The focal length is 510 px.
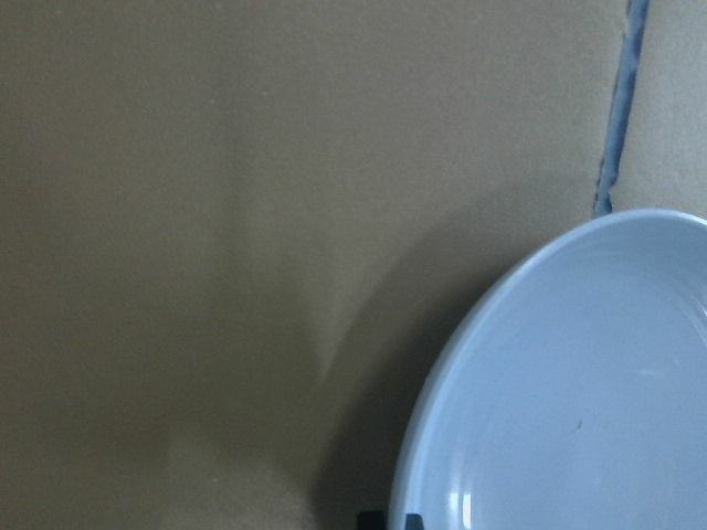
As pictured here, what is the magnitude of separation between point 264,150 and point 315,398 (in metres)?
0.07

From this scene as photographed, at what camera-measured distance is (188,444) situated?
0.14 meters

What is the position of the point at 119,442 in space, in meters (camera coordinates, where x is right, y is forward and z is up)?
(-0.061, 0.133, -0.045)

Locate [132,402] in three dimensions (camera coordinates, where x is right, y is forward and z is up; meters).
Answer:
(-0.057, 0.133, -0.035)

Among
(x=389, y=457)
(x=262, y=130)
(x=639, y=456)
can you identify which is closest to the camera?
(x=262, y=130)

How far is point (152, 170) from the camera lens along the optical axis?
5.03 inches

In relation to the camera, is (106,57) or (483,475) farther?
(483,475)

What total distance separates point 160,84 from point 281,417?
9.6cm

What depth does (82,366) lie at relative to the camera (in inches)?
4.99

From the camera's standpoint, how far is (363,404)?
6.30 inches

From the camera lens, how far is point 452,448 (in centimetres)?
16.4

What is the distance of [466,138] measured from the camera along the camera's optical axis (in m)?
0.16

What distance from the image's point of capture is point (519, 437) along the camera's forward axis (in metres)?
0.17

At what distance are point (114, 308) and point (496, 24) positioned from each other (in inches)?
5.56

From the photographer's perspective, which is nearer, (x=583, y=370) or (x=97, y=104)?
(x=97, y=104)

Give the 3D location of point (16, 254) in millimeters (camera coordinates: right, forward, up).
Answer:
(-78, 118, 3)

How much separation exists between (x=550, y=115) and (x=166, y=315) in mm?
140

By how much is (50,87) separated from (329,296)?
8.7cm

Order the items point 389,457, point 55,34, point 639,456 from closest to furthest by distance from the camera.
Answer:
point 55,34, point 389,457, point 639,456

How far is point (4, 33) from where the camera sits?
0.367 feet

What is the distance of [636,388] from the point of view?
0.20 meters

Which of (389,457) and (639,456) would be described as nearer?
(389,457)

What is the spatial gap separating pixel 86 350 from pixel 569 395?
15.6cm
